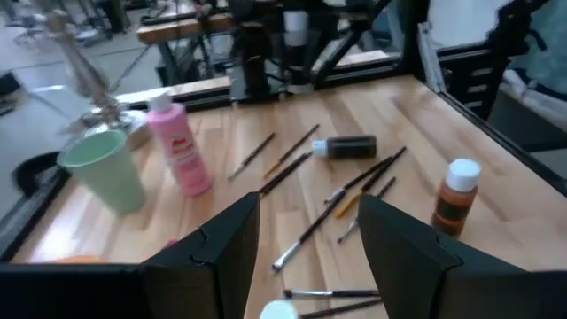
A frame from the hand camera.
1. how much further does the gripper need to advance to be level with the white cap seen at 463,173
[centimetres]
15.8 cm
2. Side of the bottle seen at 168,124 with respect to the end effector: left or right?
left
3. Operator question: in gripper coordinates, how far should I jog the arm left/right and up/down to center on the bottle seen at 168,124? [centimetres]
16.0 cm left, then 2.4 cm down
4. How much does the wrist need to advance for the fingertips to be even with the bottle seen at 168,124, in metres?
0.264 m
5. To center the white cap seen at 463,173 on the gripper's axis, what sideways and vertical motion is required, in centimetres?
16.0 cm right, then 4.8 cm down
